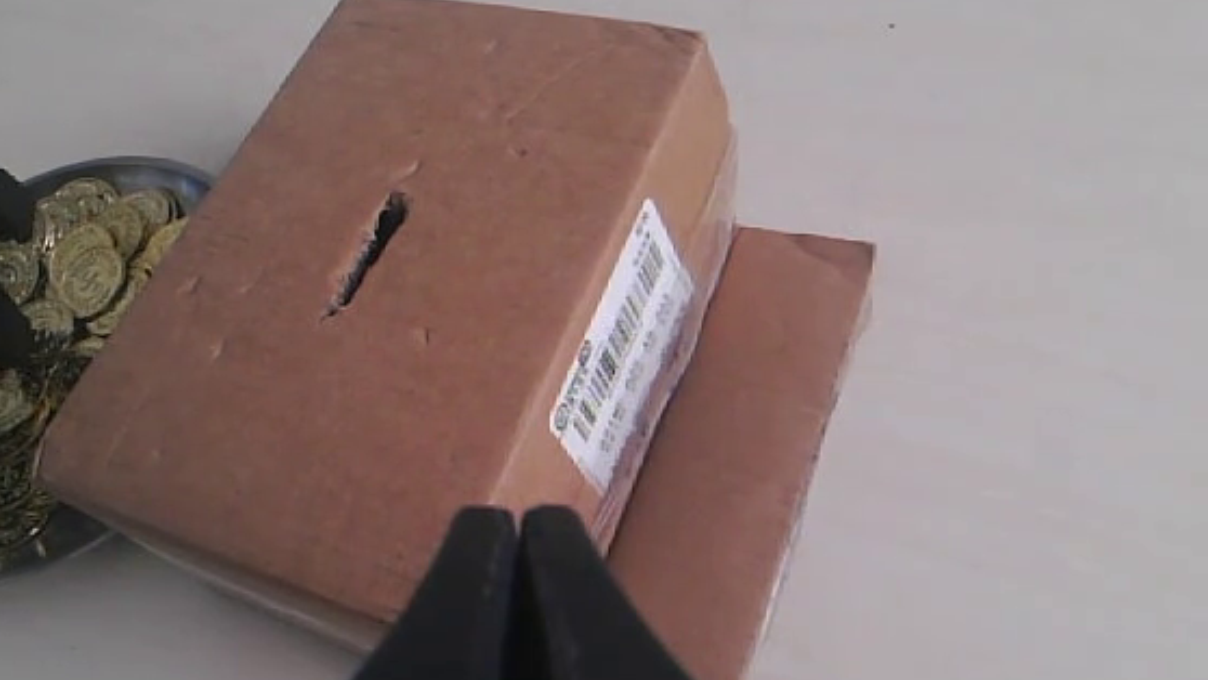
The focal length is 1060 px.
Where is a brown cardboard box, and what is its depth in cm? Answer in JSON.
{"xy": [310, 390], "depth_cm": 28.4}
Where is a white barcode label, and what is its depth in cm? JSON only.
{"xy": [633, 330], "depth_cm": 30.5}
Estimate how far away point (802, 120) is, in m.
0.429
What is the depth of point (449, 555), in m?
0.102
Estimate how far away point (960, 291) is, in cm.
37.1
